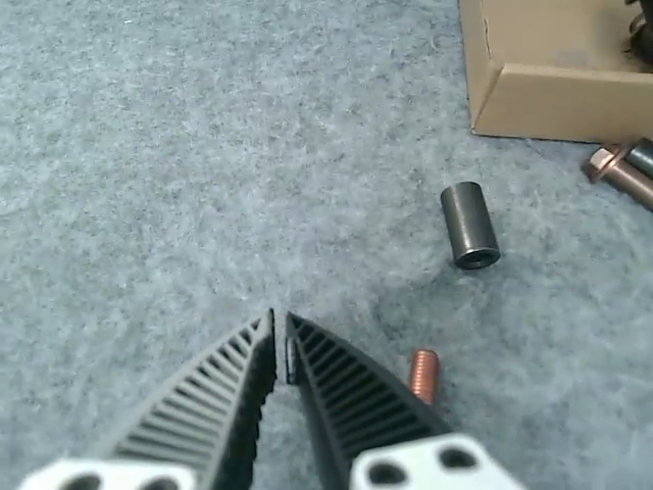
Is the distance from the camera to the point at [310, 74] greater than the distance to the loose bolt near [424, 374]? Return a boolean. Answer: true
State how much farther from the camera the point at [16, 76] is than the point at [420, 376]. Answer: ~61 millimeters
How far is the point at [537, 444] from the loose bolt near [424, 374]? Answer: ~41 millimeters
Please report the distance between the lens and the point at [370, 294]. Answer: ~165 millimeters
The point at [283, 286] closer than 200 millimeters to the lens? Return a boolean. Answer: true
Camera-to-point at [540, 303] range? Answer: ~163 millimeters
Estimate the distance between the camera and the point at [537, 444]. Answer: ~146 millimeters
Calculate the distance from the point at [310, 74] to the point at [283, 286]. Answer: ~97 millimeters
